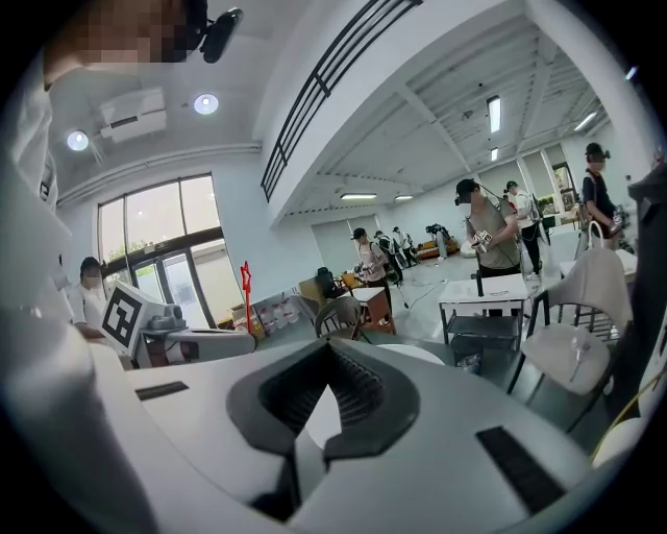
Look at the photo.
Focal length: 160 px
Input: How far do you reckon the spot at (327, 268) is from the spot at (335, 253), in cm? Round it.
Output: Estimated: 55 centimeters.
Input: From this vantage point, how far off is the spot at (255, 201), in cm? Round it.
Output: Depth: 388 centimeters.
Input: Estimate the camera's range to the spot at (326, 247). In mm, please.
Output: Approximately 4932 millimeters.
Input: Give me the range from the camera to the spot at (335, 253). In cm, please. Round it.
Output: Approximately 505 centimeters.
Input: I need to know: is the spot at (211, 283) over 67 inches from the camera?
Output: yes
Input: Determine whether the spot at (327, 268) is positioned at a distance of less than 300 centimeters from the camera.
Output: no
